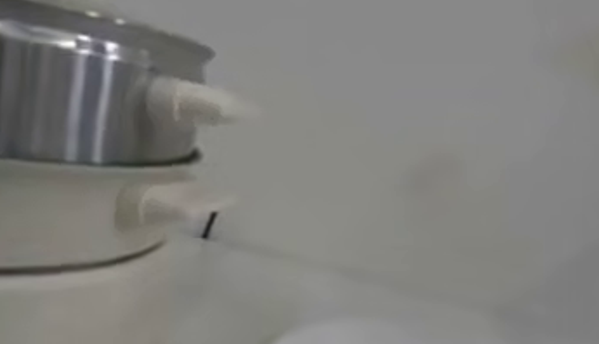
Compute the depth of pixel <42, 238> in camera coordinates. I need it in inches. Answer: 11.4 inches
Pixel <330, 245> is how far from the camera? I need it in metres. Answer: 0.721 metres
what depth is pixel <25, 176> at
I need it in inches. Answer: 10.7 inches
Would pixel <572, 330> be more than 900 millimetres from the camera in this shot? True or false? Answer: false
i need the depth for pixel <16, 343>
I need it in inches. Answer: 11.4 inches
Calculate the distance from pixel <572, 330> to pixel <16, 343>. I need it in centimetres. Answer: 63.7 centimetres
